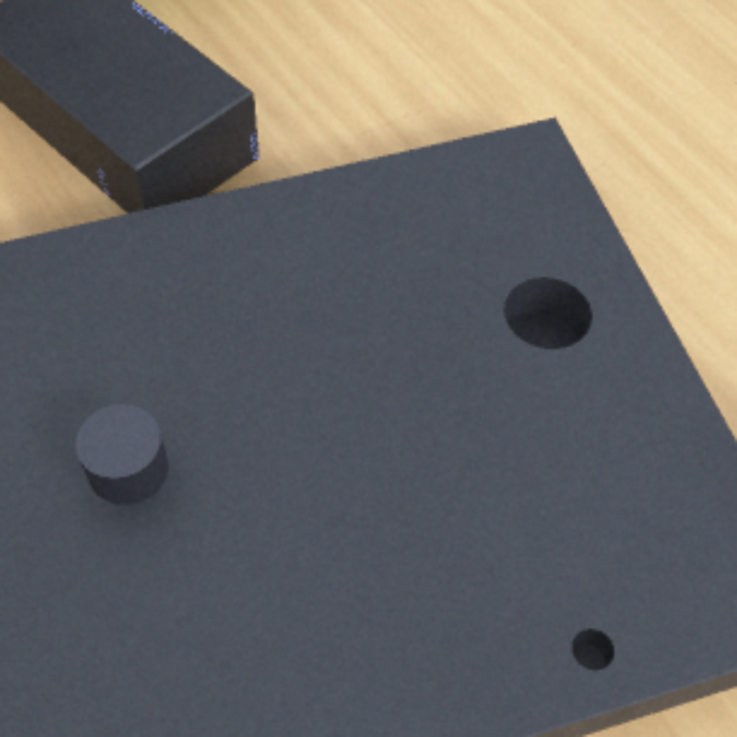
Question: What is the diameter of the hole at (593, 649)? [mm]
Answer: 9

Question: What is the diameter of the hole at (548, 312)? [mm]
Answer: 23

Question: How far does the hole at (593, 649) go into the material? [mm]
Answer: 9

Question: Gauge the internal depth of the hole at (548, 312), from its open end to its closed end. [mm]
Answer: 16

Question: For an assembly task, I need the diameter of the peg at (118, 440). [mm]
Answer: 19

